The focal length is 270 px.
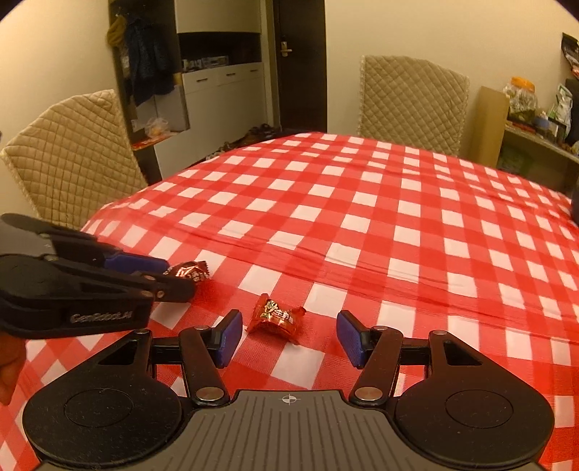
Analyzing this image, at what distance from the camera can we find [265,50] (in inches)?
93.21

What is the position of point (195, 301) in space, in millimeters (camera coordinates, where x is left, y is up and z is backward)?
(72, -40, -201)

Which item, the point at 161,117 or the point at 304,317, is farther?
the point at 161,117

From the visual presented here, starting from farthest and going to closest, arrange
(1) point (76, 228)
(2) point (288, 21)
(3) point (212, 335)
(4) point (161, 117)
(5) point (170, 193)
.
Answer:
(2) point (288, 21) → (4) point (161, 117) → (1) point (76, 228) → (5) point (170, 193) → (3) point (212, 335)

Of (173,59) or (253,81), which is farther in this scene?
(253,81)

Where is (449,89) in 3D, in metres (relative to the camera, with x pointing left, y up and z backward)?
(-0.602, 0.598, -0.746)

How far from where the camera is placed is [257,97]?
2.594m

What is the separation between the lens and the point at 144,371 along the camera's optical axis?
61 millimetres

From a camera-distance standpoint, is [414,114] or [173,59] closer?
[414,114]

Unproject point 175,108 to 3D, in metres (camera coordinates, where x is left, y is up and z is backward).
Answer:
(0.901, 1.130, -1.818)

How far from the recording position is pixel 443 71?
2.361ft

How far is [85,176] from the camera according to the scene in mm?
635

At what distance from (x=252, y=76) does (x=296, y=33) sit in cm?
72.1

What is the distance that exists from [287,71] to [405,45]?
6.938 ft

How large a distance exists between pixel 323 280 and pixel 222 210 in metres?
0.153

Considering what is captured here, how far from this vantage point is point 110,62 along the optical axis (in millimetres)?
1353

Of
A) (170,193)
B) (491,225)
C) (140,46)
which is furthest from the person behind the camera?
(140,46)

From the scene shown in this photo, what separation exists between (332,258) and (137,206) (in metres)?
0.264

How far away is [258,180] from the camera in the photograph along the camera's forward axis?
35.4 centimetres

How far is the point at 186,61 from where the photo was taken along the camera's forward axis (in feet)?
5.839

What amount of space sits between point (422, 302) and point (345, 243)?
9.0 centimetres

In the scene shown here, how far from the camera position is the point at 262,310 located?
17.7 centimetres

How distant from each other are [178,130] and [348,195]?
6.851 ft
